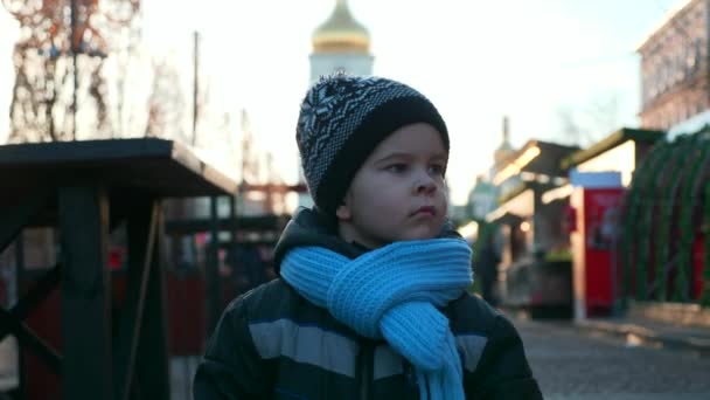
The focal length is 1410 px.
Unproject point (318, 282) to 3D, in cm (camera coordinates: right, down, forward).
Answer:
(-8, 17, 297)

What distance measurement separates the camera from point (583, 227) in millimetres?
27125

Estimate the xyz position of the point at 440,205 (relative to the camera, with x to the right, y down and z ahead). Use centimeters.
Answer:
(18, 1, 300)

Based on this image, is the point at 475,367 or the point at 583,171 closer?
the point at 475,367

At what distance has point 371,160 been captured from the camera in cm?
304

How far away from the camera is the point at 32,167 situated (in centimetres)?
421

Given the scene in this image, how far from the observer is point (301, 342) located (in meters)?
2.94

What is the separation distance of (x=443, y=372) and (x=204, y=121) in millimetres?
25964

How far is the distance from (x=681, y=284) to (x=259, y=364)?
19.0 m

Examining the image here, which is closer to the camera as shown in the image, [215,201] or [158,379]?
[158,379]

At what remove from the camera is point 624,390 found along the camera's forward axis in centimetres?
1083

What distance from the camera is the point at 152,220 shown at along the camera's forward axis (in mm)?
5469

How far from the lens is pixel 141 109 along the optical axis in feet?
60.4

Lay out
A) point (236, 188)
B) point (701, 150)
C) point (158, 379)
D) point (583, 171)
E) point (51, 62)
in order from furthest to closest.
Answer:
point (583, 171) → point (701, 150) → point (51, 62) → point (236, 188) → point (158, 379)

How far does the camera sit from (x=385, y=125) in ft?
9.93

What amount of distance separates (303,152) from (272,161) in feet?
175

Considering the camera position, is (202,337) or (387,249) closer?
(387,249)

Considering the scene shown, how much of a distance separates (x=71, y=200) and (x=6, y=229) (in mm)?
235

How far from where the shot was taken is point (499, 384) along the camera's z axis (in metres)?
2.92

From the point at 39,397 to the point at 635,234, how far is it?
17.3 metres

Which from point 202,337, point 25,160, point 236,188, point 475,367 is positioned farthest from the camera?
point 202,337

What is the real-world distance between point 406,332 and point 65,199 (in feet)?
5.88

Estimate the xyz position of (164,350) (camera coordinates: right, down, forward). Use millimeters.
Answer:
(-744, 585, 5488)
